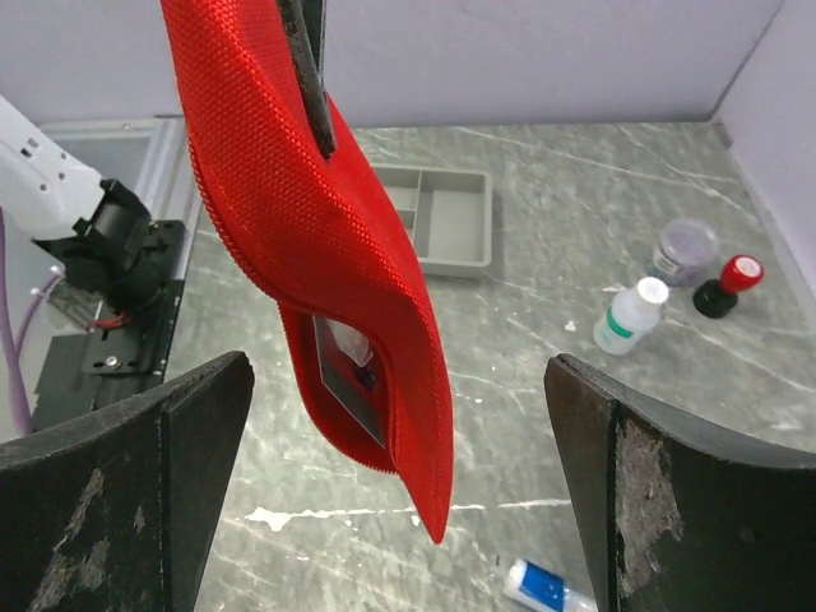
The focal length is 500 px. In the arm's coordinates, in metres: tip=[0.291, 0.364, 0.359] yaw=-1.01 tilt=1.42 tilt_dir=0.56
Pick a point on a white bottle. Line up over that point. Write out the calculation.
White bottle: pixel (633, 315)
Where the gripper would land: (407, 359)
Error right in the image ≈ 0.211 m
Error up in the image ≈ 0.170 m
Image right, in the arm's axes = (cos(yaw), sin(yaw)) = (cos(-1.01), sin(-1.01)) = (0.532, -0.847)
Image up, in the arm's axes = (-sin(yaw), cos(yaw)) = (0.847, 0.532)
Move = error right · image right + error up · image up = 0.211 · (0.532, -0.847) + 0.170 · (0.847, 0.532) = (0.256, -0.088) m
New position = tip + move = (0.291, 0.364) + (0.256, -0.088) = (0.547, 0.276) m
Length of the move = √(0.256² + (-0.088)²) = 0.271 m
Already lined up (within 0.02 m)? 0.271 ≥ 0.02, so no
